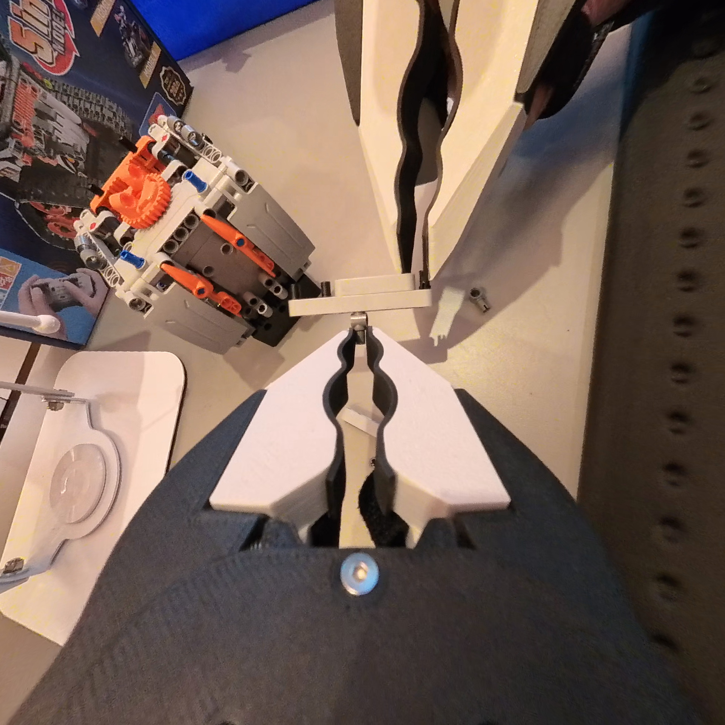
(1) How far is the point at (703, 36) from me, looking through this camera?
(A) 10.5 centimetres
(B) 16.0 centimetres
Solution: (B)
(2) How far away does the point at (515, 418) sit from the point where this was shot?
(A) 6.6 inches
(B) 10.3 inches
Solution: (A)
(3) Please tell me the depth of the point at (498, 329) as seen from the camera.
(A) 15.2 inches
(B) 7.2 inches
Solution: (B)
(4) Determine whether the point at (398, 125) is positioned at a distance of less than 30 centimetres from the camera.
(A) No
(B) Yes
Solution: (B)
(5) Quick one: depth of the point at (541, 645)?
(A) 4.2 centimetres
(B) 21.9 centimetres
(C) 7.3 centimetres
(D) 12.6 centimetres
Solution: (A)
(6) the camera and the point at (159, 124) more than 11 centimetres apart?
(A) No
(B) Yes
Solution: (B)
